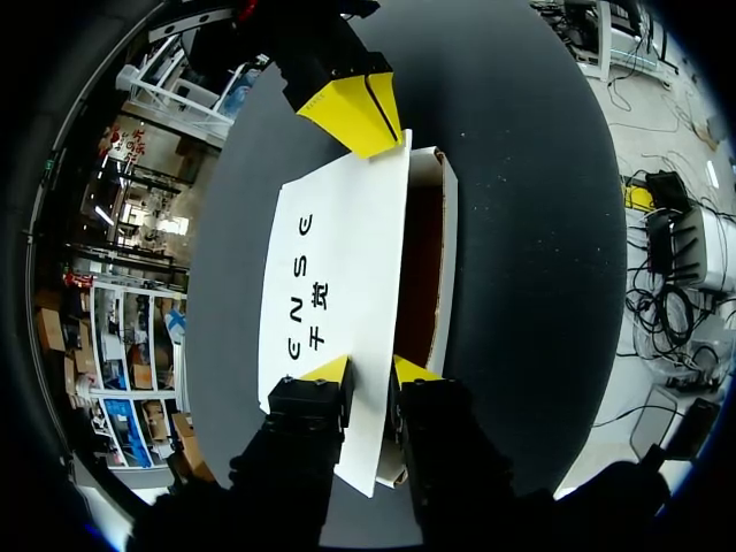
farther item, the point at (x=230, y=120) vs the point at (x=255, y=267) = the point at (x=230, y=120)
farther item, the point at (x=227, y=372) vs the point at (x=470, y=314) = the point at (x=227, y=372)
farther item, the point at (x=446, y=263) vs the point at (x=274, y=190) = the point at (x=274, y=190)
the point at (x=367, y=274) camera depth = 10.8 centimetres
